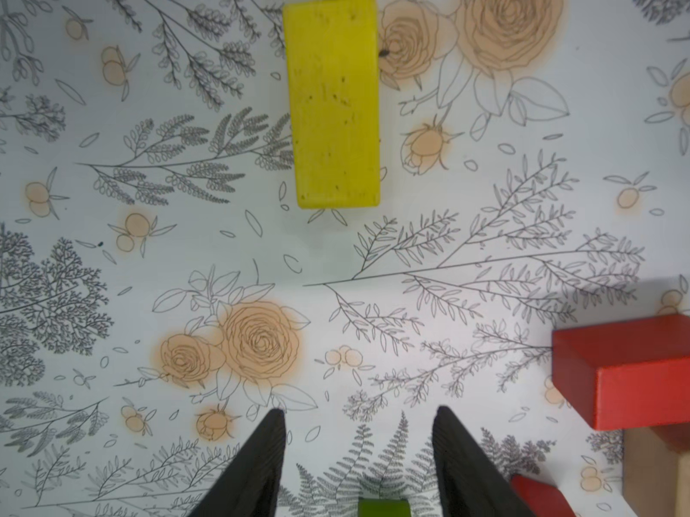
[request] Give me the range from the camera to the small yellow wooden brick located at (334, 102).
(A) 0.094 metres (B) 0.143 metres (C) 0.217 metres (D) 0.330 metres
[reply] (A)
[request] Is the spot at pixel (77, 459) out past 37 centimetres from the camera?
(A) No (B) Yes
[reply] (A)
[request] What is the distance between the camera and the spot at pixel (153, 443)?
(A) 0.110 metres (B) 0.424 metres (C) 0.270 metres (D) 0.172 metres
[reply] (D)
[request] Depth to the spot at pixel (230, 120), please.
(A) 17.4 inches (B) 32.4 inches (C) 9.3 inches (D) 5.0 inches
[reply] (D)
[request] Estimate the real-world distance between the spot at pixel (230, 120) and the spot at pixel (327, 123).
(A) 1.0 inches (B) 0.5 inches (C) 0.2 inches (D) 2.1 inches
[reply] (D)
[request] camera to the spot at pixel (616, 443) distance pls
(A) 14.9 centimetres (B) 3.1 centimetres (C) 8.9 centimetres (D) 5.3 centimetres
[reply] (A)
